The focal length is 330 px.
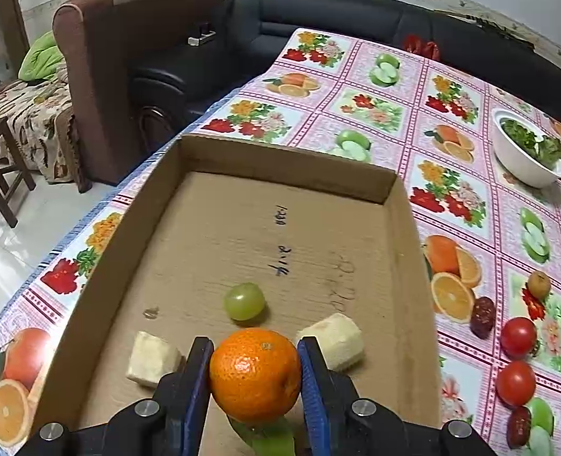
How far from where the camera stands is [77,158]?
1314 millimetres

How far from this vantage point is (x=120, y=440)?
5.7 cm

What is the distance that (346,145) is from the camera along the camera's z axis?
0.365 meters

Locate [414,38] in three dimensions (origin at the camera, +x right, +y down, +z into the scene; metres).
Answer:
(0.577, -0.815, 1.133)

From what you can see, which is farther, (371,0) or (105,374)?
(371,0)

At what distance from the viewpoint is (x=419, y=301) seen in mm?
199

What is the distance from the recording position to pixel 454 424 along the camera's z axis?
6.6 cm

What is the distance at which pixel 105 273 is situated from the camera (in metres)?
0.186

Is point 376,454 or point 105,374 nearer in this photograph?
point 376,454

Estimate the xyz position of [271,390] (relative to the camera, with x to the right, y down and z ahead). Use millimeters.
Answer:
(-2, 50, 92)

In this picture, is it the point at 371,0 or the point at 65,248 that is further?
the point at 371,0

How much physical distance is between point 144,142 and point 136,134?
6.3 centimetres

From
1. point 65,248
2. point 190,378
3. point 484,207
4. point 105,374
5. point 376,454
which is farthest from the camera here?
point 484,207

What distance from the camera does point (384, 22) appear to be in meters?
1.198

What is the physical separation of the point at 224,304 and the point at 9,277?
1.456m

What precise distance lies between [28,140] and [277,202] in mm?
1740

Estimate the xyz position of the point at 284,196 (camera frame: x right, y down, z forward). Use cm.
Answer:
(0.4, -2.8, 29.0)

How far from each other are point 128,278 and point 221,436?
127 millimetres

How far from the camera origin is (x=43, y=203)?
1.368 m

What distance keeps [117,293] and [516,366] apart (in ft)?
0.946

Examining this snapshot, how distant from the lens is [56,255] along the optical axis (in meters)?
0.230

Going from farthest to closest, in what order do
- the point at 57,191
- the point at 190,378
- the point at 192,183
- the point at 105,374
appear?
the point at 57,191 > the point at 192,183 > the point at 105,374 > the point at 190,378

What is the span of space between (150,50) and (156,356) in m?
1.441
